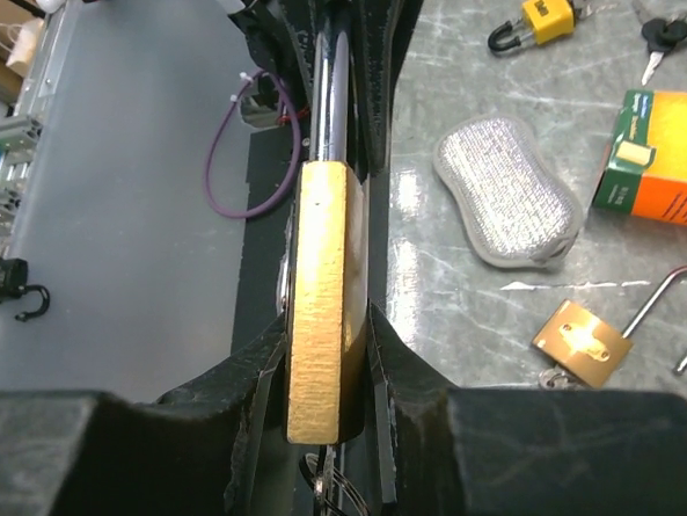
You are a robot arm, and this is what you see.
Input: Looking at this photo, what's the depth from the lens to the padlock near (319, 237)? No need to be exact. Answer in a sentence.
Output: It's 0.09 metres away.
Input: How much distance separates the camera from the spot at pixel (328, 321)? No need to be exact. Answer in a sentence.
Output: The camera is 0.08 metres from the spot at pixel (328, 321).
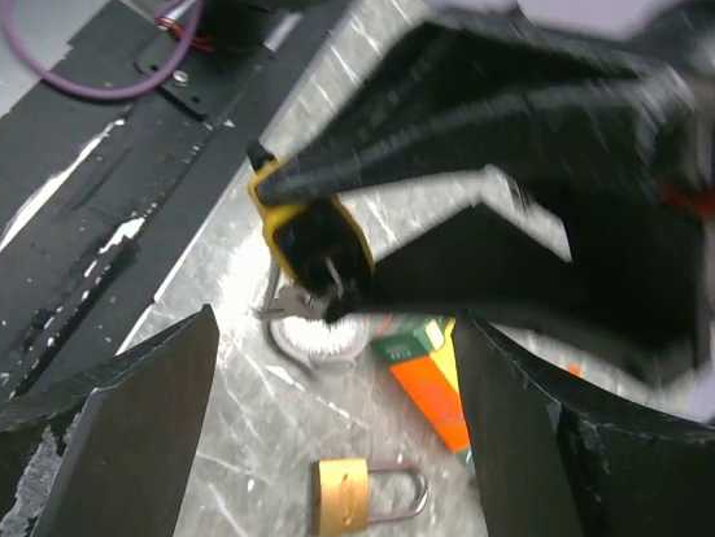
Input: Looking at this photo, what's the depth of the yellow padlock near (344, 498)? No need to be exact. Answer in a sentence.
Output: It's 0.41 metres away.
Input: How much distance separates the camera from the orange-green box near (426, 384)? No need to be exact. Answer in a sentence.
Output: The camera is 0.45 metres from the orange-green box near (426, 384).
